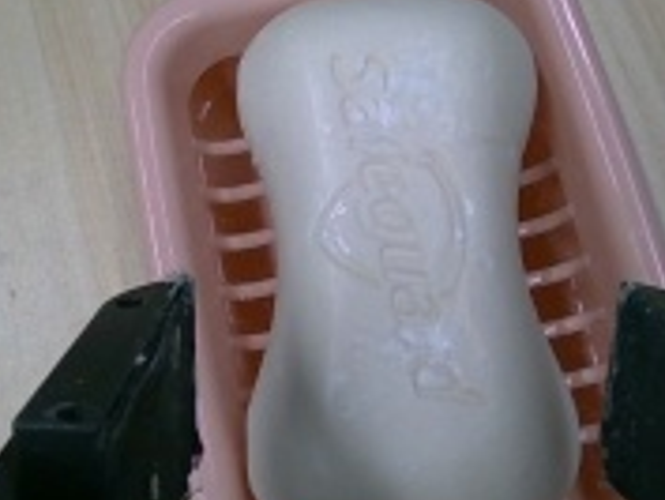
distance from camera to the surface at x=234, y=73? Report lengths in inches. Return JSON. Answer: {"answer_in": 6.0}
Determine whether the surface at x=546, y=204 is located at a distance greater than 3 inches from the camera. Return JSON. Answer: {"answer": true}
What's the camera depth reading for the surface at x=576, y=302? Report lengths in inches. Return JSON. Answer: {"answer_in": 5.9}
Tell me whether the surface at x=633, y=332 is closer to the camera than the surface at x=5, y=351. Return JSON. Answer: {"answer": true}
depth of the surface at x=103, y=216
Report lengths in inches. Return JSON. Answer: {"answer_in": 6.9}
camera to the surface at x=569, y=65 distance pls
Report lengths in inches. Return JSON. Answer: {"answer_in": 5.9}
